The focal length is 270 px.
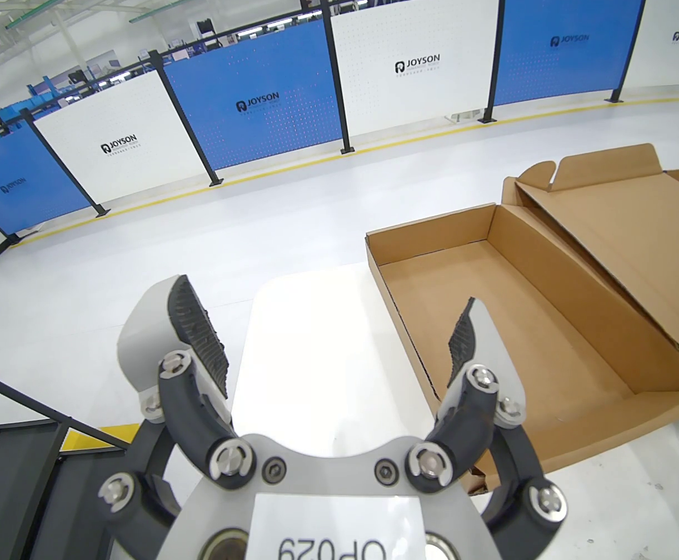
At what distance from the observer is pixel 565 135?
2164 mm

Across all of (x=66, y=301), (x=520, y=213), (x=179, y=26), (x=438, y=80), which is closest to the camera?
(x=520, y=213)

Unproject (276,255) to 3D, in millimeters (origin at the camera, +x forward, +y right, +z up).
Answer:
(1628, -387, 153)

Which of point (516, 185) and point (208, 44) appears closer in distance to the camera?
point (516, 185)

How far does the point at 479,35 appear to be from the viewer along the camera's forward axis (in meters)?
2.099

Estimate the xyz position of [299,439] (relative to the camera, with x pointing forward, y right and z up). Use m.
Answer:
(0.267, -0.042, -0.166)

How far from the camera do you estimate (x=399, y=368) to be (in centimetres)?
30.8

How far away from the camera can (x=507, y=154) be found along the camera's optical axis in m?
2.074

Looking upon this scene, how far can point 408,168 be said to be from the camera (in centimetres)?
217.3

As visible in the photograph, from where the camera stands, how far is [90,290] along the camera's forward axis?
1640 millimetres

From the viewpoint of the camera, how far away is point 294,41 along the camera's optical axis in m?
2.047

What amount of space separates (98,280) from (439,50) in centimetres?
319.5

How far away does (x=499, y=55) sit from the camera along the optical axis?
2.206 m

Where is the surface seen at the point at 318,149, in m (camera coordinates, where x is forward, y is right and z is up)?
(2.672, -0.211, 1.317)

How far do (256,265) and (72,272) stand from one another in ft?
5.148

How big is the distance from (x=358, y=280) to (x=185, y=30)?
419.0 cm

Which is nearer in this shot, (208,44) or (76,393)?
(76,393)

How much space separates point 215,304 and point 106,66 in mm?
3593

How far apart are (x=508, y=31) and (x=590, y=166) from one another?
2653 millimetres

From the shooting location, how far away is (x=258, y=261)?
1.606 m

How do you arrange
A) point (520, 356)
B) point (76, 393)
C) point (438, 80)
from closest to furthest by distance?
point (520, 356), point (76, 393), point (438, 80)

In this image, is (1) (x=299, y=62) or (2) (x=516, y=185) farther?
(1) (x=299, y=62)

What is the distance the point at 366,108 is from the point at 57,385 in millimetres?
2963
